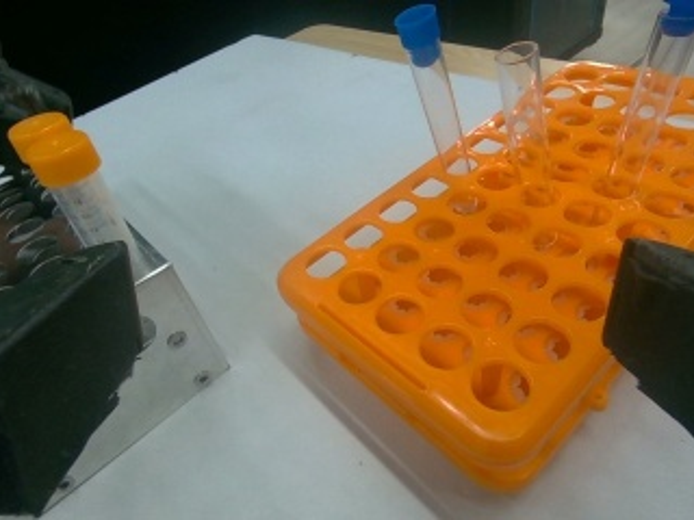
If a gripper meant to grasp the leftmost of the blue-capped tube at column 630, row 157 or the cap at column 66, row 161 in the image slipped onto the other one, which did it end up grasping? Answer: the blue-capped tube
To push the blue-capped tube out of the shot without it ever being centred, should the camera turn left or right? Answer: left
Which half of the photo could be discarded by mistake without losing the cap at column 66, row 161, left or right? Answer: right
